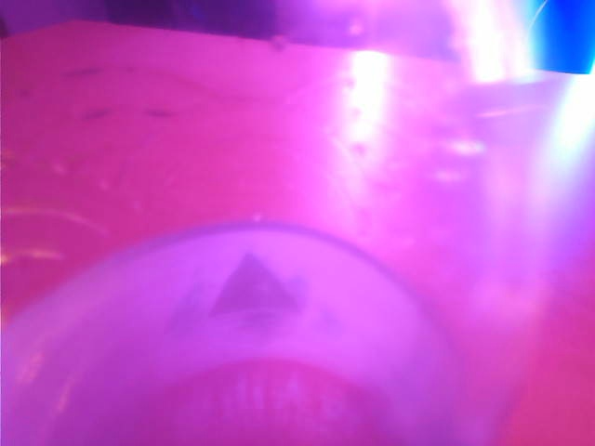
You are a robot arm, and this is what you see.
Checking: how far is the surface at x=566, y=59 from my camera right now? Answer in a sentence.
The surface at x=566, y=59 is at a depth of 31 inches.

